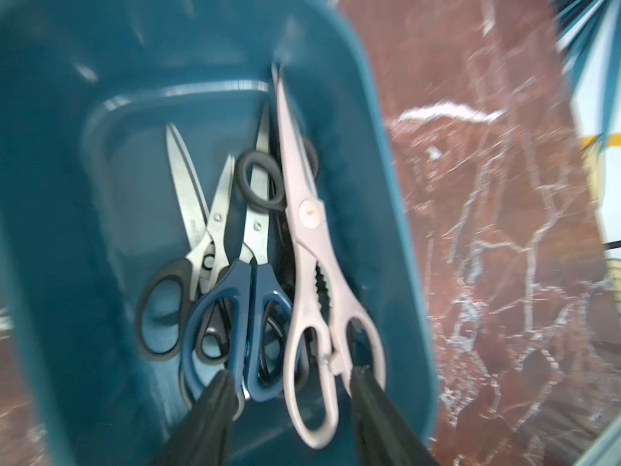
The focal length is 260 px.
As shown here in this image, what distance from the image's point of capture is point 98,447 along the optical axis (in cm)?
10.4

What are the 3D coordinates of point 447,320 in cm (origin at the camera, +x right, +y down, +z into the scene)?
(12.0, 7.3, 24.1)

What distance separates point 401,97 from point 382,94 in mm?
20

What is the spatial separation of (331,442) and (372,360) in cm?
5.7

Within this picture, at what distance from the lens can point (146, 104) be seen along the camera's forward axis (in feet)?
0.477

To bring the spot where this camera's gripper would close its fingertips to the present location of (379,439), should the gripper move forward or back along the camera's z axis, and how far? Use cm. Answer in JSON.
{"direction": "back", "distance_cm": 2.8}

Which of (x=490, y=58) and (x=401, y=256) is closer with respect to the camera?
(x=401, y=256)

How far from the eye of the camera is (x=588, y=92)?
1.192 ft

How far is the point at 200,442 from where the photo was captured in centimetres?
6.2

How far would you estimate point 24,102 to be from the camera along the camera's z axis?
0.096m

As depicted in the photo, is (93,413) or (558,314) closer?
(93,413)

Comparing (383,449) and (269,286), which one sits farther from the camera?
(269,286)

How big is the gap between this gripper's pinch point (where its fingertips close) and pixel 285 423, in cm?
10.6

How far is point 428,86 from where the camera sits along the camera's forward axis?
0.790ft

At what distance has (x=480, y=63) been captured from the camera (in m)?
0.267

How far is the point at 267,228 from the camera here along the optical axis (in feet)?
0.527

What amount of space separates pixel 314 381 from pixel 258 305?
75 millimetres

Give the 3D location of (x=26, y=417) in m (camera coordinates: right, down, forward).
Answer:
(-0.150, 0.091, 0.127)

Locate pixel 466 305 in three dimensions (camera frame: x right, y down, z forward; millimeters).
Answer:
(141, 62, 251)

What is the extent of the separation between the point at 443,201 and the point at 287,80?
168 millimetres

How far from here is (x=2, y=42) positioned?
0.273 ft

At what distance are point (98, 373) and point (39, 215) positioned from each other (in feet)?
0.236

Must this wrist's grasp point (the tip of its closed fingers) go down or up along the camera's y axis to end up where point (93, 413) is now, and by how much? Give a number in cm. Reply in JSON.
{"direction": "down", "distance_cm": 2.3}

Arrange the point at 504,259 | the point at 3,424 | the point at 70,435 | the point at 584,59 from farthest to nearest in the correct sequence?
the point at 584,59 → the point at 504,259 → the point at 3,424 → the point at 70,435

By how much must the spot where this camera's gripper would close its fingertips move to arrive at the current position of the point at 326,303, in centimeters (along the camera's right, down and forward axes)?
(1.6, -0.8, 6.9)

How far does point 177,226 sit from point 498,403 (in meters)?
0.321

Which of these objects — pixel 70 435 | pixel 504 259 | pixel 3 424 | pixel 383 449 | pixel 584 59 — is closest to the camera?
pixel 383 449
